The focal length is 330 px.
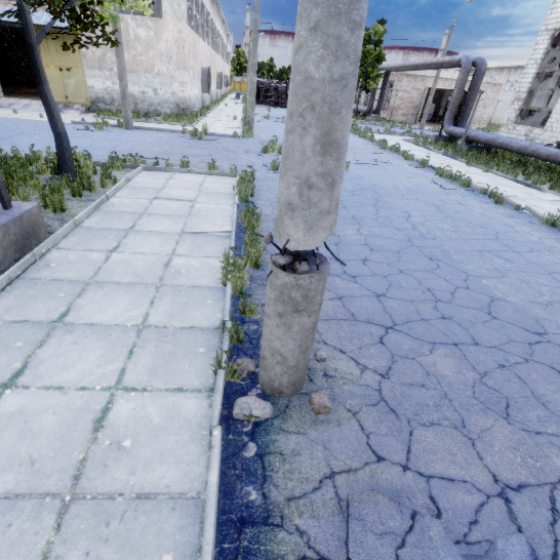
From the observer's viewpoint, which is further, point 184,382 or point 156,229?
point 156,229

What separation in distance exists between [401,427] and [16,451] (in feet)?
11.0

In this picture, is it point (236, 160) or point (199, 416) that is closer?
point (199, 416)

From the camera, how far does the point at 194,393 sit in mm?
3191

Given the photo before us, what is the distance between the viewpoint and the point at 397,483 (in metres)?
2.67

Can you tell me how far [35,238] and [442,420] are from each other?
6533 mm

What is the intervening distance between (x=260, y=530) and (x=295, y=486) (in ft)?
1.39

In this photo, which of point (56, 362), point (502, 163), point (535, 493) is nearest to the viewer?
point (535, 493)

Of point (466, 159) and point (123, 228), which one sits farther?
point (466, 159)

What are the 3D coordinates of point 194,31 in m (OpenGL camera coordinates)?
(-6.33, 18.06, -24.51)

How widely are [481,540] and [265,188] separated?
9.21 meters

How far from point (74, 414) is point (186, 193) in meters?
6.93

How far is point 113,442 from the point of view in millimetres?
2644

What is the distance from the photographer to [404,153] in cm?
1796

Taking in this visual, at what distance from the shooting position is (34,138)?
42.6 ft

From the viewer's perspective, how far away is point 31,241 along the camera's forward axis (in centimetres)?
532

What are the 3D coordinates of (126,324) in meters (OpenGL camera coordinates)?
(-1.91, -0.56, -3.96)

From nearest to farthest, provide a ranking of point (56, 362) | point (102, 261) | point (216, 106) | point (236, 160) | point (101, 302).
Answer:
point (56, 362), point (101, 302), point (102, 261), point (236, 160), point (216, 106)

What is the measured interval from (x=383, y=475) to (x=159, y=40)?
84.7 ft

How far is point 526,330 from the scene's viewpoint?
488 cm

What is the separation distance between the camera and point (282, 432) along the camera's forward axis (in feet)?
9.65

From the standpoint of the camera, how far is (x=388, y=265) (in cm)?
630

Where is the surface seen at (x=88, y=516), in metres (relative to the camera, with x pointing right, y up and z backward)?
(-1.35, -1.66, -2.16)
